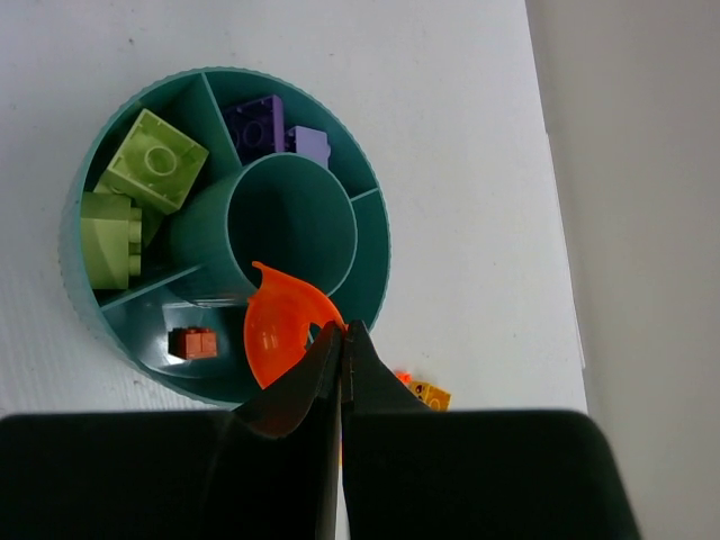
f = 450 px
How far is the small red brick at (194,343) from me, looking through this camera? Approx. 23.2 centimeters
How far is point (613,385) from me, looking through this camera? Approx. 61.3 centimeters
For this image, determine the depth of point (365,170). Approx. 23.1 centimeters
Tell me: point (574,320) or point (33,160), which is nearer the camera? Point (33,160)
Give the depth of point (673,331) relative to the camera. Approx. 54.2 centimeters
